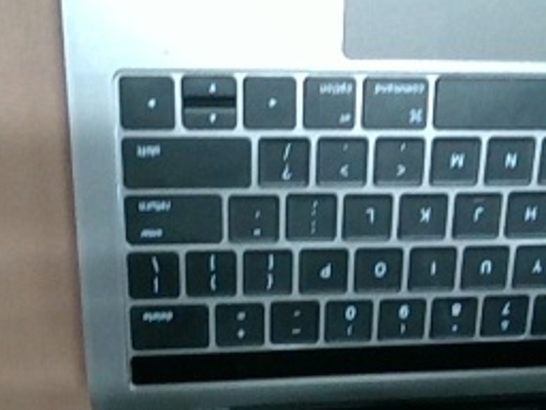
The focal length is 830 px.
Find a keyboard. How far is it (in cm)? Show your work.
Location: (325, 221)
Edges: (516, 77), (516, 366)
Size in the image = 366 - 77 = 289 px
Real size ≈ 10.1 cm
Depth = focal length × real size / size in the image = 830 × 10.1 / 289 = 29.0 cm
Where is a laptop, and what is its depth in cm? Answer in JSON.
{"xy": [504, 118], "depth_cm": 26.7}
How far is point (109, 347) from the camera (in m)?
0.278
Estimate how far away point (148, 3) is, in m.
0.241
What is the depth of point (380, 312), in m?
0.286
